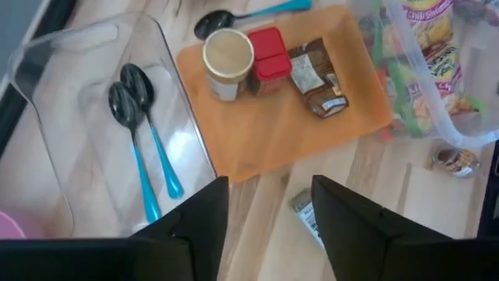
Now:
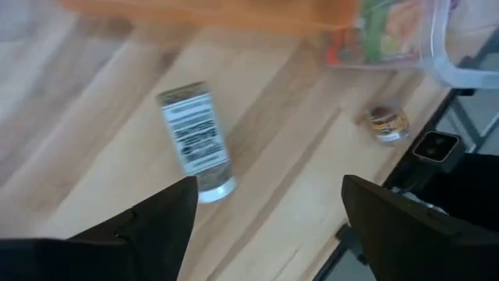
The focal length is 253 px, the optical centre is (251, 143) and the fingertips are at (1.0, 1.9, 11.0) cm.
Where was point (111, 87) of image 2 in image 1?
[260, 209]
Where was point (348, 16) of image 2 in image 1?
[388, 116]
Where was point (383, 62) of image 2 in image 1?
[423, 134]
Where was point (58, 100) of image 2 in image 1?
[236, 227]
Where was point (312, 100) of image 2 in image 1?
[386, 167]
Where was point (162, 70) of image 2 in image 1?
[284, 187]
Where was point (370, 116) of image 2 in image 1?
[438, 161]
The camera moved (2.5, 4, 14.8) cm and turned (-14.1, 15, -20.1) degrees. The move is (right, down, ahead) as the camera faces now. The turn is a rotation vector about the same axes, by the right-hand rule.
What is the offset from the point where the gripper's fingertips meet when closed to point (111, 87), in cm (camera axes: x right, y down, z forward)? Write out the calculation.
Match in image 1: (260, 209)
Lens distortion: small
With the camera's turn undone = (260, 209) rotated by (14.1, -15, 20.1) degrees = (182, 135)
Parallax in x = 182 - 111 = 71 px
Pixels from centre = 182 - 251 = -69 px
Depth = (focal length * move right - pixels from centre * move ahead) / parallax = (253 * 2.5 - (-69) * 14.8) / 71 = (632.5 - (-1021.2)) / 71 = 1653.7 / 71 = 23.3 cm
Right of the camera ~ -13.1 cm
Down from the camera ~ -5.1 cm
From the fingertips = (right, down, depth) - fingertips = (-13.1, -5.1, 23.3) - (1.0, 1.9, 11.0) = (-14.1, -7.0, 12.3) cm
If I closed now, would that point be between the fingertips? no
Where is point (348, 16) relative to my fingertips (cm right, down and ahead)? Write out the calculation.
Match in image 1: (388, 116)
Lens distortion: small
With the camera's turn undone = (388, 116) rotated by (14.1, -15, 20.1) degrees = (327, 93)
Parallax in y = 93 - 16 = 77 px
Pixels from centre = 93 - 143 = -50 px
Depth = (focal length * move down - pixels from centre * move ahead) / parallax = (253 * 4 - (-50) * 14.8) / 77 = (1012 - (-740)) / 77 = 1752 / 77 = 22.8 cm
Right of the camera ~ 8.9 cm
Down from the camera ~ -11.5 cm
From the fingertips = (right, down, depth) - fingertips = (8.9, -11.5, 22.8) - (1.0, 1.9, 11.0) = (7.9, -13.4, 11.8) cm
If I closed now, would that point be between the fingertips? no
